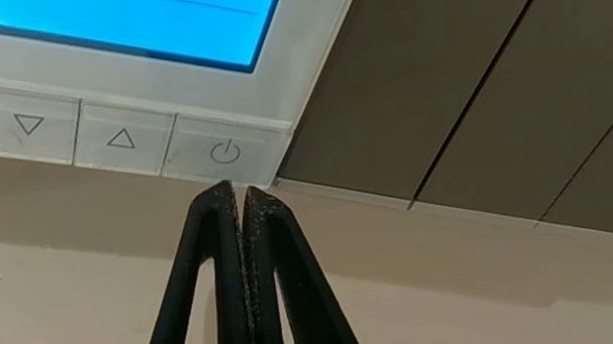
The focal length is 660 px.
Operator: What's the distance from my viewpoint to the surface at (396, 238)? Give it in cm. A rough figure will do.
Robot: Roughly 17 cm
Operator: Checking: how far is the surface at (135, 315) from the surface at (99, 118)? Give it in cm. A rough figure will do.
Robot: Roughly 8 cm
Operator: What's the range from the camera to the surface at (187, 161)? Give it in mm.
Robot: Roughly 118 mm
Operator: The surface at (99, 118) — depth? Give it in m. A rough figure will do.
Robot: Roughly 0.11 m
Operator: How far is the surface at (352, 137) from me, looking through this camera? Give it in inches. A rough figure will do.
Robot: Roughly 5 in
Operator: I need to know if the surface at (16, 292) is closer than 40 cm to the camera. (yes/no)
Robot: Yes
